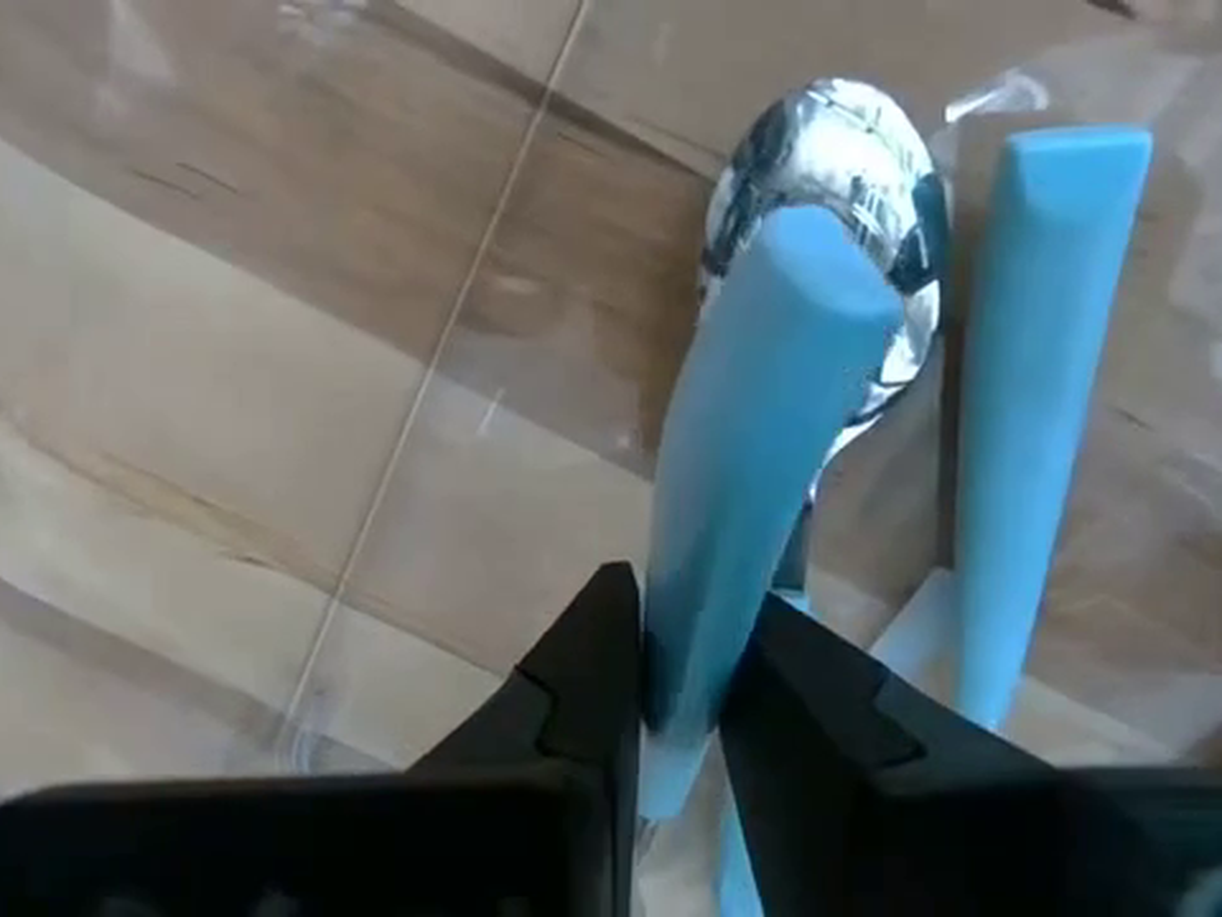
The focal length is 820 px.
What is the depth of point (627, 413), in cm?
12.5
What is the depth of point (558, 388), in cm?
12.4
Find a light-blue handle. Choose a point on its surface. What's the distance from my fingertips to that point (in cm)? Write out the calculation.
Where the fingertips would meet: pixel (694, 596), depth ≈ 10.9 cm
Light-blue handle: pixel (1070, 177), depth ≈ 9.4 cm
Ahead = object depth - fingertip depth = 9.4 - 10.9 = -1.5 cm
Right of the fingertips ≈ 4.2 cm
Down from the fingertips ≈ -5.1 cm
Distance = √(ahead² + right² + down²) = √((-1.5)² + 4.2² + (-5.1)²) = 6.8 cm
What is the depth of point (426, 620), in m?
0.15
